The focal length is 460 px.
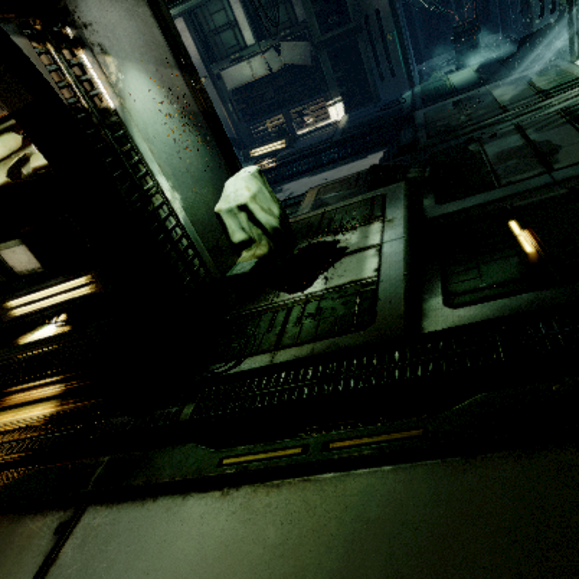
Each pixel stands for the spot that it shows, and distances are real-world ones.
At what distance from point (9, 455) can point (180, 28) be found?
1533cm

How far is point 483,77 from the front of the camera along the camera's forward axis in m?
12.7

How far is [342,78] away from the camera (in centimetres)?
1566

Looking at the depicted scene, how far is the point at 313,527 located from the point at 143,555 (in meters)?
1.09

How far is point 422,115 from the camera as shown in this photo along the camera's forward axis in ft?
38.8

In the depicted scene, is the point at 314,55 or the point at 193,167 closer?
the point at 193,167

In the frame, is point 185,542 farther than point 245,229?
No

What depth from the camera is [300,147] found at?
15061 mm

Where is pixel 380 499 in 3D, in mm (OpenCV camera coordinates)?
(487, 1112, 2287)

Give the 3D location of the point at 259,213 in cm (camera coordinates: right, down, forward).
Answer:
(-30, -81, 532)

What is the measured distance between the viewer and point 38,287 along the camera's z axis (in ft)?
19.4

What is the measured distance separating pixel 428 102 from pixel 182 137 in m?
9.20

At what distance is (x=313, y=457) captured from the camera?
2.69 m

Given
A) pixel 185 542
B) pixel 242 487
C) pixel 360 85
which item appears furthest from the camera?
pixel 360 85

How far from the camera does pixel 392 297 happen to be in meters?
3.96

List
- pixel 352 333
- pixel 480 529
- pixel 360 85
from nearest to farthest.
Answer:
1. pixel 480 529
2. pixel 352 333
3. pixel 360 85

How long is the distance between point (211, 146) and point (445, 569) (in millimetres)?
5679

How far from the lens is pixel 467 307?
3.53 metres

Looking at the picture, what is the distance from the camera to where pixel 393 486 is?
232 cm

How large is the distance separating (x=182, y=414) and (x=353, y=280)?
6.59 feet

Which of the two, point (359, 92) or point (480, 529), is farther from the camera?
point (359, 92)

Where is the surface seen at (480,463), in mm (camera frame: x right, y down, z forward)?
(995, 902, 2221)

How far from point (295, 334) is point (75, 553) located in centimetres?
226
